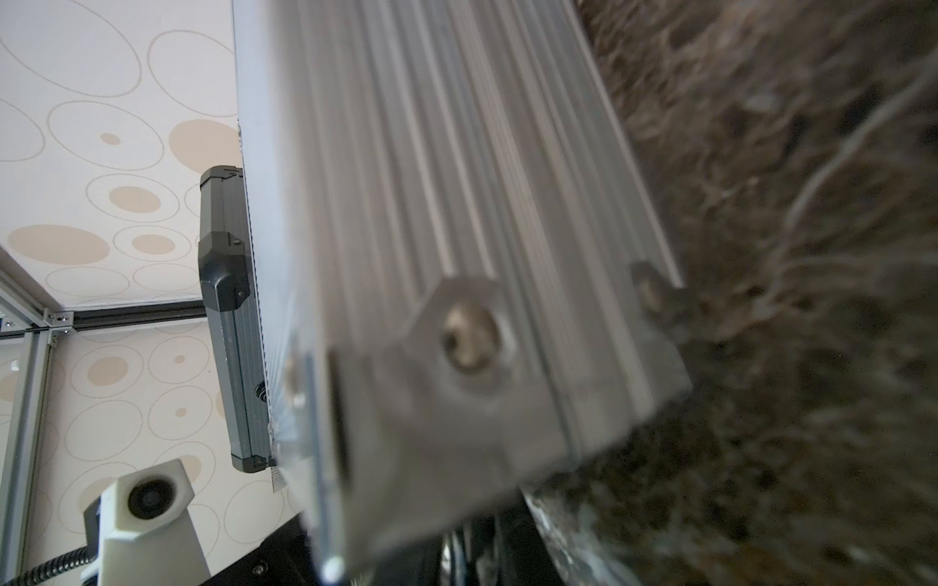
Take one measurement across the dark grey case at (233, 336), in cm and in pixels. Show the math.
Real size: about 36.0 cm
Edges: (215, 166), (248, 471)
Apparent size = sqrt((248 - 215)^2 + (471 - 166)^2) = 307 px
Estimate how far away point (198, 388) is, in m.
0.733
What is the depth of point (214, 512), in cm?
65.3
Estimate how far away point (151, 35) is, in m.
0.370
